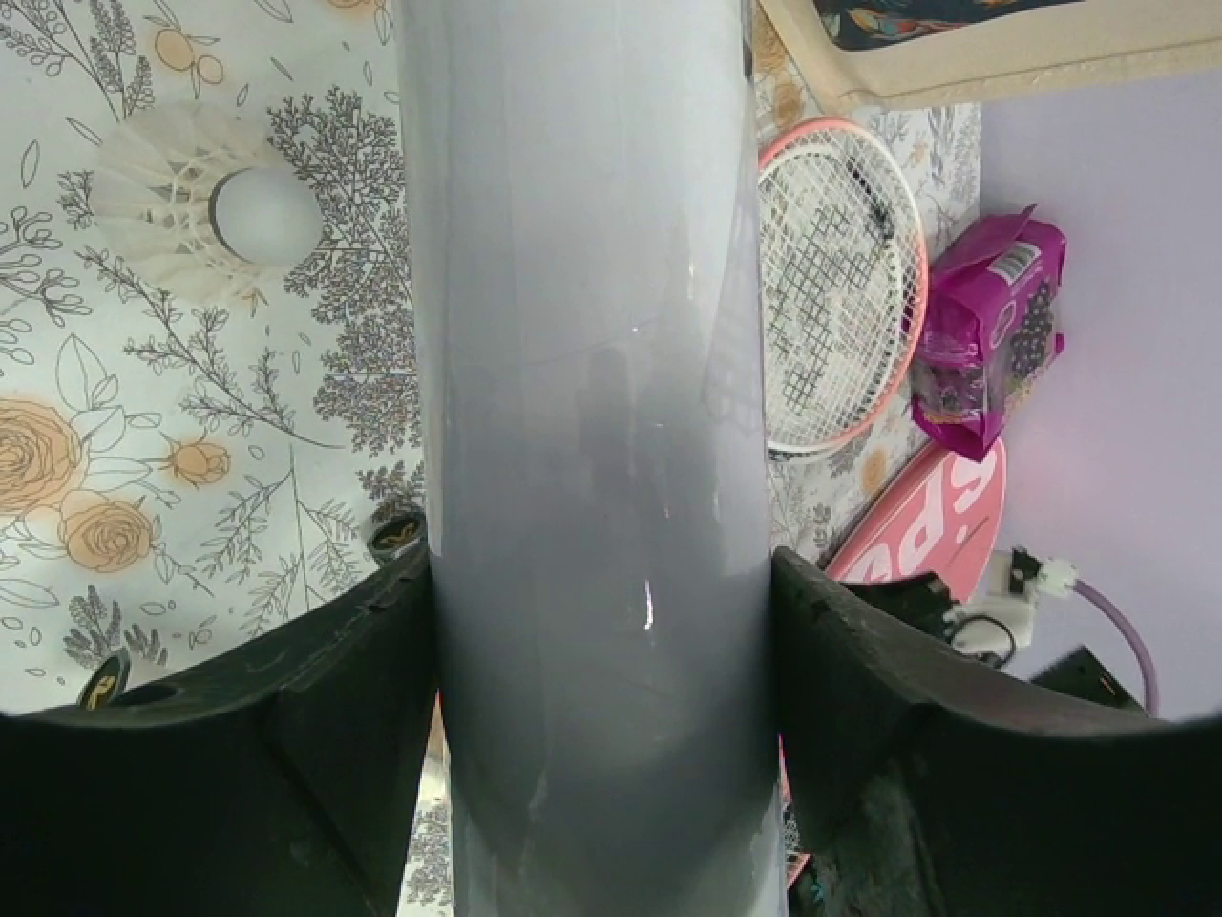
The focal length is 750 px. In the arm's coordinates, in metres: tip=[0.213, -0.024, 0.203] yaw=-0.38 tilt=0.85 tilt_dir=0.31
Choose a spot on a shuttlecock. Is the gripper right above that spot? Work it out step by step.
Shuttlecock: at (205, 211)
Going straight down, the gripper lands at: (276, 374)
Gap right in the image ≈ -0.016 m
Gap up in the image ≈ 0.061 m
Image right, in the arm's axes = (cos(yaw), sin(yaw)) = (cos(-0.38), sin(-0.38)) = (0.929, -0.371)
Image up, in the arm's axes = (-sin(yaw), cos(yaw)) = (0.371, 0.929)
Move = gap right * image right + gap up * image up = -0.016 * (0.929, -0.371) + 0.061 * (0.371, 0.929) = (0.008, 0.063) m
Target = tip + move = (0.213, -0.024) + (0.008, 0.063) = (0.221, 0.039) m
Length of the move = sqrt(0.008^2 + 0.063^2) = 0.064 m
Lined up (within 0.02 m)? 0.064 >= 0.02, so no
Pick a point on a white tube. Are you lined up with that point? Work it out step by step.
White tube: at (579, 134)
Going straight down, the gripper lands at: (276, 374)
Gap right in the image ≈ -0.016 m, ignoring height (the point only appears right of the landing spot because of the viewpoint)
Gap up in the image ≈ 0.078 m
Image right, in the arm's axes = (cos(yaw), sin(yaw)) = (cos(-0.38), sin(-0.38)) = (0.929, -0.371)
Image up, in the arm's axes = (-sin(yaw), cos(yaw)) = (0.371, 0.929)
Move = gap right * image right + gap up * image up = -0.016 * (0.929, -0.371) + 0.078 * (0.371, 0.929) = (0.014, 0.078) m
Target = tip + move = (0.213, -0.024) + (0.014, 0.078) = (0.227, 0.054) m
Length of the move = sqrt(0.014^2 + 0.078^2) = 0.079 m
Lined up (within 0.02 m)? 0.079 >= 0.02, so no
